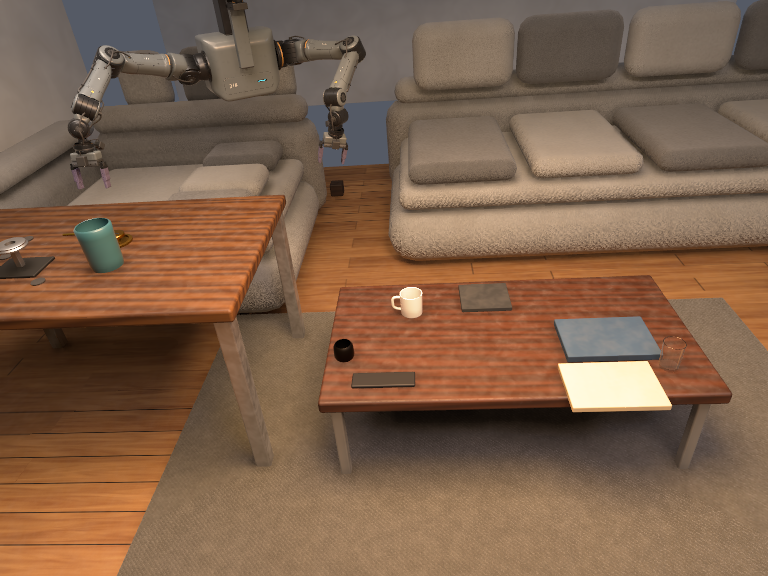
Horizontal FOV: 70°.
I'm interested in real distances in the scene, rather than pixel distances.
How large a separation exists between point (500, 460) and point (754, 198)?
224.7 centimetres

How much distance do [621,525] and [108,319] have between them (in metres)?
1.810

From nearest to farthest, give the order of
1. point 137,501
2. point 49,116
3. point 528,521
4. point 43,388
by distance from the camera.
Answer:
1. point 528,521
2. point 137,501
3. point 43,388
4. point 49,116

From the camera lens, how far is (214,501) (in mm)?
2021

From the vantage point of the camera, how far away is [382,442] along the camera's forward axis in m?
2.197

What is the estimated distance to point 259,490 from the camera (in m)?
2.047

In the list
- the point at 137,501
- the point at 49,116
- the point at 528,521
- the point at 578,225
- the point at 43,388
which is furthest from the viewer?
the point at 49,116

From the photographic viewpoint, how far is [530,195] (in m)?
3.103

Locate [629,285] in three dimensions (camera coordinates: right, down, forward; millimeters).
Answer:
(1020, -10, 2272)

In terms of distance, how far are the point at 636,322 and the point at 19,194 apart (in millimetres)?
3318

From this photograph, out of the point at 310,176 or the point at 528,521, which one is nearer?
the point at 528,521

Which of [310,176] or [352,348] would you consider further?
[310,176]

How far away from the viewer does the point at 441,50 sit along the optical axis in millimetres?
3493

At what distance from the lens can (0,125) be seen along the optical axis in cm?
355.8

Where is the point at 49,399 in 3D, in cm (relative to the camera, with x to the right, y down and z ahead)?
(-157.8, 52.6, 257.9)

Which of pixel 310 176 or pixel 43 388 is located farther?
pixel 310 176

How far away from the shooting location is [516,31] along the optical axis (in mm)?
6158

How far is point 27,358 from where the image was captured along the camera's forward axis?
2857 millimetres

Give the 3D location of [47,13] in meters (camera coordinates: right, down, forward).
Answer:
(-2.497, -2.037, 4.059)

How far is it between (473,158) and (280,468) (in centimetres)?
197.6

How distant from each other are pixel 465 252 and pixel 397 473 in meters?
1.549

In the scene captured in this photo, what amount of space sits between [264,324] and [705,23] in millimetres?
3208

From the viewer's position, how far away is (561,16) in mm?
3404
